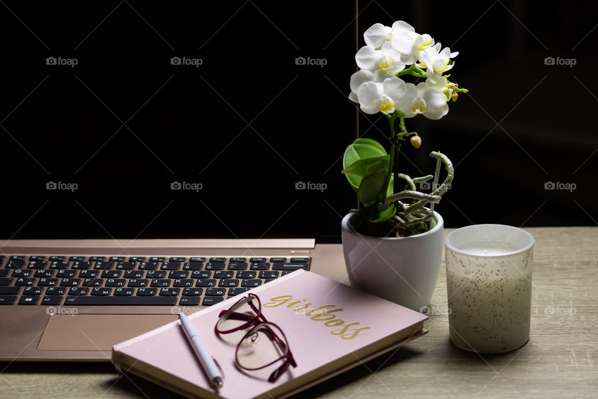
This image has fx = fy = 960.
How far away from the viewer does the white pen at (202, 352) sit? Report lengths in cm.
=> 70.5 centimeters.
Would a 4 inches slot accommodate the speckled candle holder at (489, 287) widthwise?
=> Yes.
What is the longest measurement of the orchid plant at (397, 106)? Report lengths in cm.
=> 16.8 centimeters.
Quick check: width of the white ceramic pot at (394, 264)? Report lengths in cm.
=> 8.1 centimeters.
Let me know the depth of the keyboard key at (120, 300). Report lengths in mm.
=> 813 millimeters.
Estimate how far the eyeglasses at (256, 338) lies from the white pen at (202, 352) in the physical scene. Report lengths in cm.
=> 4.8 centimeters.
